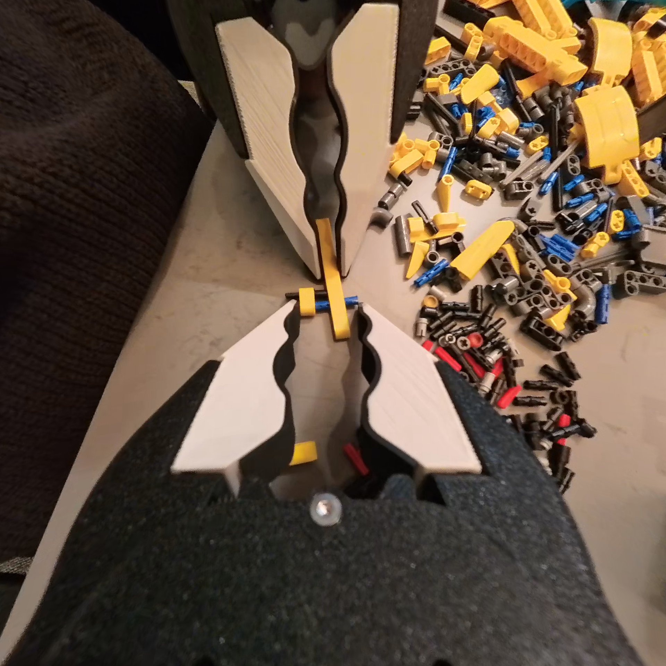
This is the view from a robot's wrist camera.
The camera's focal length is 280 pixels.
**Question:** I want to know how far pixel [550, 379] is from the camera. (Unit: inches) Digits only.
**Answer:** 6.1

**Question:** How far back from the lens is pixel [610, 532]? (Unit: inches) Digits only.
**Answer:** 5.4

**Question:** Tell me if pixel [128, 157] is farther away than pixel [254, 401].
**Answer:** Yes.

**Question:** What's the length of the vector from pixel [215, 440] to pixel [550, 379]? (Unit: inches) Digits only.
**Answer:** 6.8

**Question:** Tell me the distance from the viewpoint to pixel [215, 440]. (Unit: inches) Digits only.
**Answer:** 2.7

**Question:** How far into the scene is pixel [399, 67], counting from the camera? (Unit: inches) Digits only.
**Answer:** 4.2

